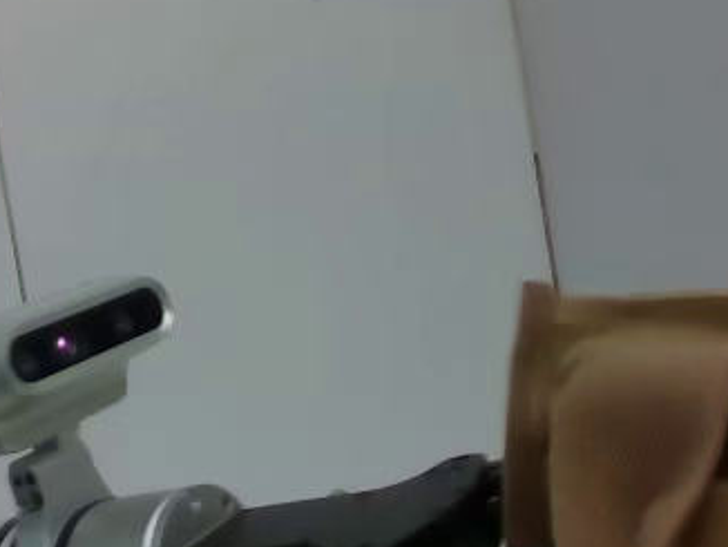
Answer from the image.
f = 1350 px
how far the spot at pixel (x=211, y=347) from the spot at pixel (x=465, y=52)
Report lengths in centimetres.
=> 29.1 cm
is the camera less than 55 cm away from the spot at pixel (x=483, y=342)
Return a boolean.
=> False
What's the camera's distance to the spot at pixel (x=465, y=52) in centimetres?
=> 100.5 cm
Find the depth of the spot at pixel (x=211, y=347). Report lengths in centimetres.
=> 92.7 cm
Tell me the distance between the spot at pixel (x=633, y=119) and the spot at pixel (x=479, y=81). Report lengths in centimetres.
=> 12.8 cm
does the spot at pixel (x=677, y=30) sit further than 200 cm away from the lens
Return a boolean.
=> False
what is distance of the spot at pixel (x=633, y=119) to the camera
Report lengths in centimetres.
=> 93.9 cm
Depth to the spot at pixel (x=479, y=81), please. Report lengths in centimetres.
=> 101.0 cm
